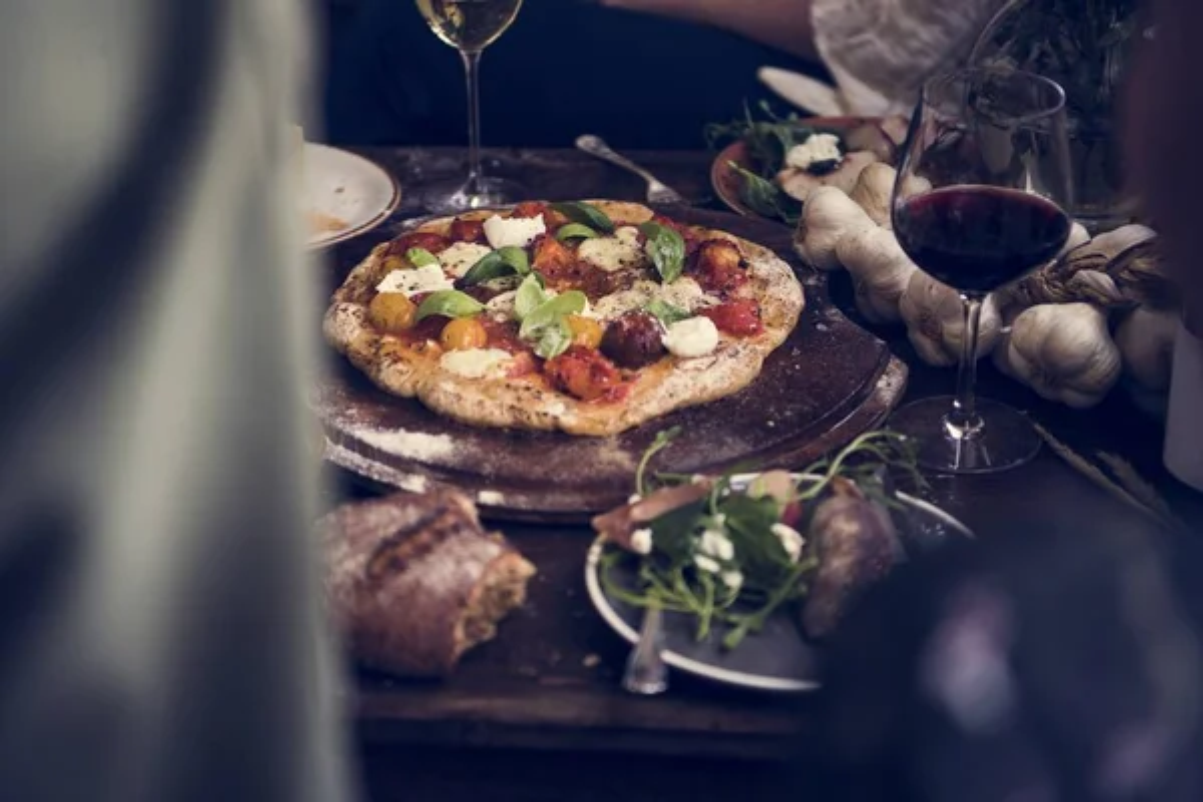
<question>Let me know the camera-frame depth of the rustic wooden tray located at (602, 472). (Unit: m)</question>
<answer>Around 1.35 metres</answer>
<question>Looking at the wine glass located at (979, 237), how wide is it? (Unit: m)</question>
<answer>Around 0.09 metres</answer>
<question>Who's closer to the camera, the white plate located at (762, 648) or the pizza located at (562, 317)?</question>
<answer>The white plate</answer>
